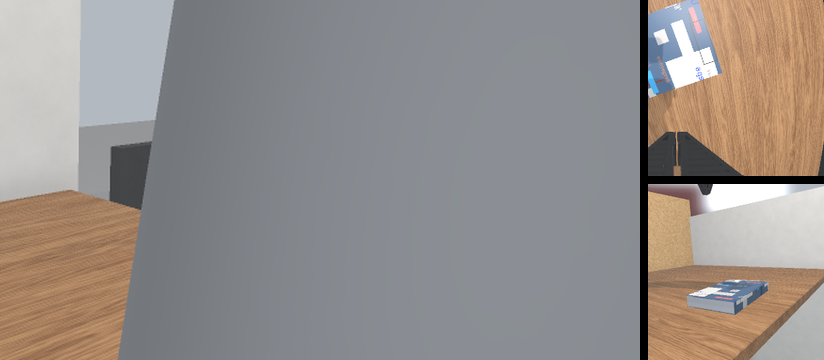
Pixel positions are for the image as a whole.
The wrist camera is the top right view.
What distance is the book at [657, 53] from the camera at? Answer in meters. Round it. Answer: 0.36
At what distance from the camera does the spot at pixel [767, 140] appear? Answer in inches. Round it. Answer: 21
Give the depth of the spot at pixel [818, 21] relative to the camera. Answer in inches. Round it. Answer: 18
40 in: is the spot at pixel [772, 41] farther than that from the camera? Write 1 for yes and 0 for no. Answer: 0
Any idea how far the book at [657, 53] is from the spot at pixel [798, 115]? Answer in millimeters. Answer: 375
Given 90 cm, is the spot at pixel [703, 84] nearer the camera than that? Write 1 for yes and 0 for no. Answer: 1
